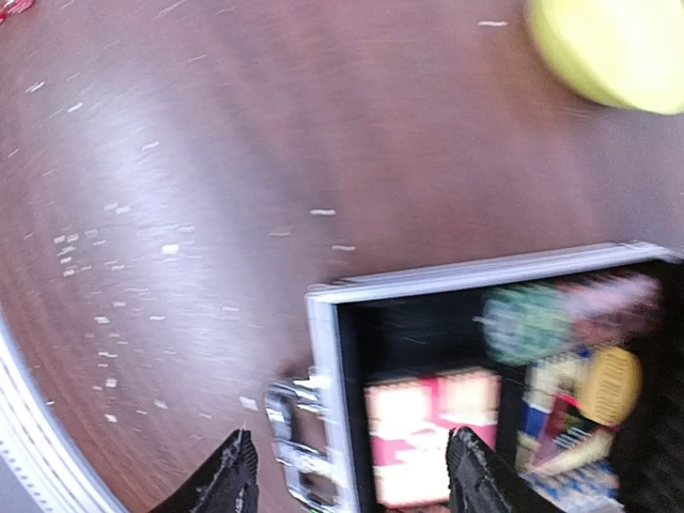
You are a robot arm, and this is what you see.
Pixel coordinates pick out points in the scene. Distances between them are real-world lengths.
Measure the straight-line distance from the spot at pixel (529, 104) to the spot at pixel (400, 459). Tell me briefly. It's about 0.216 meters.
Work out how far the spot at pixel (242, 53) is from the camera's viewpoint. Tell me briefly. Its depth is about 0.176 meters.
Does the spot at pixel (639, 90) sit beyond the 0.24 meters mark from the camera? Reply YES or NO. NO
